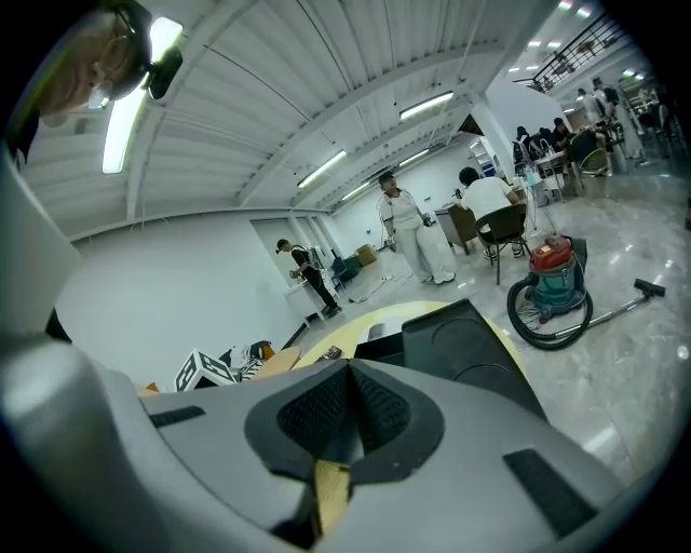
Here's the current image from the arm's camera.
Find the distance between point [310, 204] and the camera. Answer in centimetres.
It's roughly 489.4 cm from the lens.

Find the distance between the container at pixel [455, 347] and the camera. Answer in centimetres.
It's roughly 20.4 cm from the lens.

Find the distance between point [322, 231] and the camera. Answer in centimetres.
It's roughly 504.0 cm from the lens.

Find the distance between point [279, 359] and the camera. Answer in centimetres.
It's roughly 127.0 cm from the lens.

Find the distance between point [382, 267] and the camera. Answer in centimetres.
It's roughly 413.2 cm from the lens.

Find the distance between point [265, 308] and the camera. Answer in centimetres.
It's roughly 254.3 cm from the lens.

